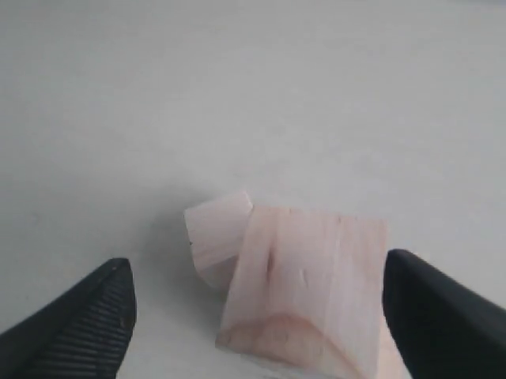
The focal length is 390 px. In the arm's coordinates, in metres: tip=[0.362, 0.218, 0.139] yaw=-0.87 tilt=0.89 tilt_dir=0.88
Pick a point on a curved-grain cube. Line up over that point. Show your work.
Curved-grain cube: pixel (305, 285)
Going straight down, the gripper lands at: (272, 304)
Gap right in the image ~ 0.013 m
Gap up in the image ~ 0.006 m
Image right, in the arm's axes = (cos(yaw), sin(yaw)) = (cos(-0.87), sin(-0.87)) = (0.645, -0.764)
Image up, in the arm's axes = (-sin(yaw), cos(yaw)) = (0.764, 0.645)
Move = gap right * image right + gap up * image up = 0.013 * (0.645, -0.764) + 0.006 * (0.764, 0.645) = (0.013, -0.006) m
Goal = tip + move = (0.362, 0.218) + (0.013, -0.006) = (0.375, 0.212) m
Length of the move = sqrt(0.013**2 + (-0.006)**2) = 0.014 m
Lined up to begin with (within 0.02 m)? 0.014 < 0.02, so yes
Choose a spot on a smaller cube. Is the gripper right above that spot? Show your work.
Smaller cube: pixel (215, 233)
Going straight down, the gripper lands at: (272, 304)
Gap right in the image ~ -0.052 m
Gap up in the image ~ 0.066 m
Image right, in the arm's axes = (cos(yaw), sin(yaw)) = (cos(-0.87), sin(-0.87)) = (0.645, -0.764)
Image up, in the arm's axes = (-sin(yaw), cos(yaw)) = (0.764, 0.645)
Move = gap right * image right + gap up * image up = -0.052 * (0.645, -0.764) + 0.066 * (0.764, 0.645) = (0.017, 0.082) m
Goal = tip + move = (0.362, 0.218) + (0.017, 0.082) = (0.379, 0.300) m
Length of the move = sqrt(0.017**2 + 0.082**2) = 0.084 m
Lined up (within 0.02 m)? 0.084 >= 0.02, so no
